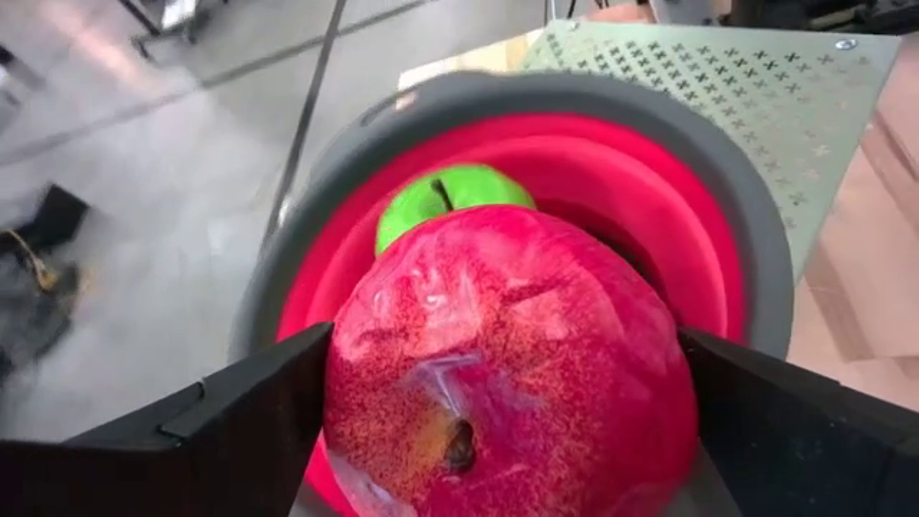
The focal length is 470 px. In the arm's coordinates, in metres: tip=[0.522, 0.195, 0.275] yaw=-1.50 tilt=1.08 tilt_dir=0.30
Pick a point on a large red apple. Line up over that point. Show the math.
Large red apple: pixel (511, 365)
Where the gripper would land: (506, 343)
Error right in the picture ≈ 0.009 m
Error up in the picture ≈ -0.022 m
Picture right, in the arm's axes = (cos(yaw), sin(yaw)) = (cos(-1.50), sin(-1.50)) = (0.071, -0.997)
Picture up, in the arm's axes = (-sin(yaw), cos(yaw)) = (0.997, 0.071)
Move = error right × picture right + error up × picture up = 0.009 × (0.071, -0.997) + (-0.022) × (0.997, 0.071) = (-0.021, -0.011) m
New position = tip + move = (0.522, 0.195) + (-0.021, -0.011) = (0.501, 0.184) m
Distance to move = √((-0.021)² + (-0.011)²) = 0.024 m
Already lined up (within 0.02 m)? 0.024 ≥ 0.02, so no
